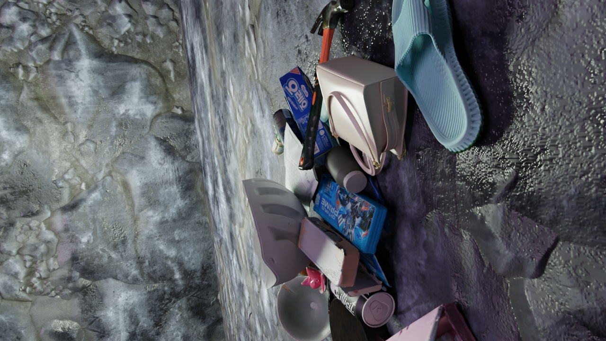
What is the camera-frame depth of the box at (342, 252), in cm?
85.9
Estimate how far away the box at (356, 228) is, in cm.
88.2
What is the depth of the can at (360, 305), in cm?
86.5
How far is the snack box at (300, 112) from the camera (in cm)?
96.2
